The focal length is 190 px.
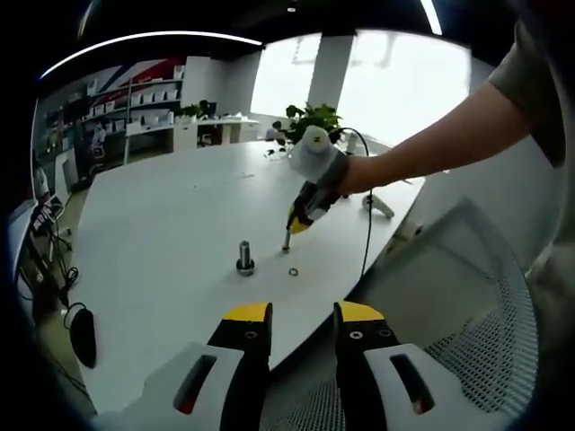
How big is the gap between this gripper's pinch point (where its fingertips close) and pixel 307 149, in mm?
190

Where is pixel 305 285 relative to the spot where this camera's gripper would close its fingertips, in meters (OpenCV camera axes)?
(0.014, 0.077, 0.229)

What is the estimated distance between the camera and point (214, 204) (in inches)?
21.12

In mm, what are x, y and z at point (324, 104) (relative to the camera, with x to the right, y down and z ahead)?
(148, -663, 955)

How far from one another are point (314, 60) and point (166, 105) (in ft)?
12.057

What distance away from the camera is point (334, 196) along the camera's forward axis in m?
0.309

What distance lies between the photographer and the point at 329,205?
12.45 inches

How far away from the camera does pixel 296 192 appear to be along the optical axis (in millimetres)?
700

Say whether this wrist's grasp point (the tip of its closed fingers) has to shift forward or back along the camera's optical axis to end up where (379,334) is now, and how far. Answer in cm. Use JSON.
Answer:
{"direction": "back", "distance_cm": 5.3}

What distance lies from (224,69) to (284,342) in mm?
6018

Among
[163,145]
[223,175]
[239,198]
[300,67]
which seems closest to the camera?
[239,198]

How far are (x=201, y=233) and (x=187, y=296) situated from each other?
180mm

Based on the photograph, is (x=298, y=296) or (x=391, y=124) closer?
(x=298, y=296)

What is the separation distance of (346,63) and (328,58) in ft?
1.220

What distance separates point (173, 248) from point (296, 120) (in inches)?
37.22

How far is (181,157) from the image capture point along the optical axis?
87.8 centimetres

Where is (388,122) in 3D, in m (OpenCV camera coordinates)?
(1.240, -1.340, 2.191)

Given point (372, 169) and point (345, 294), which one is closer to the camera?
point (372, 169)

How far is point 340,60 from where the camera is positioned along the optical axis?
223.3 centimetres

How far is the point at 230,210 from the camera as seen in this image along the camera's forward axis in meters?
0.526

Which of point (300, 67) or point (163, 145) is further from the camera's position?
point (163, 145)

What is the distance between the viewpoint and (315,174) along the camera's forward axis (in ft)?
0.899

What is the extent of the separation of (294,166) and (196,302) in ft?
0.912

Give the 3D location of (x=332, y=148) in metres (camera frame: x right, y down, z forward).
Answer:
(0.049, -0.102, 0.259)

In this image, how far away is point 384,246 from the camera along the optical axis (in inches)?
19.88

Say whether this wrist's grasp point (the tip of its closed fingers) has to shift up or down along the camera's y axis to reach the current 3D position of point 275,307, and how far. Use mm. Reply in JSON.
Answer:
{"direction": "down", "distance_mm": 101}

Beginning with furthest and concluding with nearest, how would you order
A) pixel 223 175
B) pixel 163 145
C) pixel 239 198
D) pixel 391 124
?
pixel 163 145 > pixel 391 124 > pixel 223 175 > pixel 239 198
